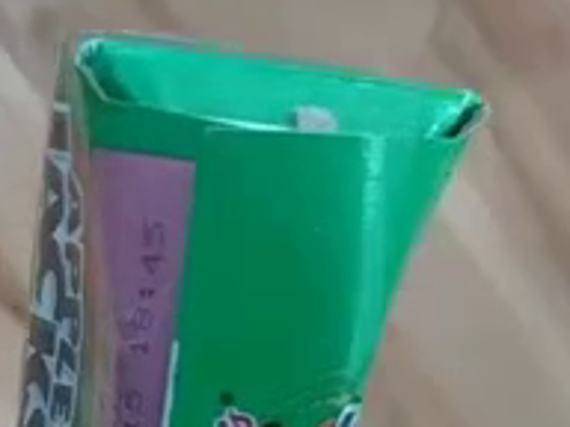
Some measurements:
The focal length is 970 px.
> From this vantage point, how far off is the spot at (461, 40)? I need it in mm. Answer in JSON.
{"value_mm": 355}
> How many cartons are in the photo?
One
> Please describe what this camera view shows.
A close-up shows the end of a green carton with a purple panel and a dark side with pale lettering. The background is a blurry, light brown surface with streaks. The carton fills most of the view.
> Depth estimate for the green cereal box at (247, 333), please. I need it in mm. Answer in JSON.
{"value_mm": 84}
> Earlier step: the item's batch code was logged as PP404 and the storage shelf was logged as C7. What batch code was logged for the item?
The batch code was logged as PP404.
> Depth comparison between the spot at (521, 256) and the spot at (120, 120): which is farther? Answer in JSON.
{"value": "spot at (521, 256)"}
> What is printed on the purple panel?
Dark printed digits, including 18:45
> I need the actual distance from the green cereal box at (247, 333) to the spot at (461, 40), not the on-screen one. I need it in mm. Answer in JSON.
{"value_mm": 286}
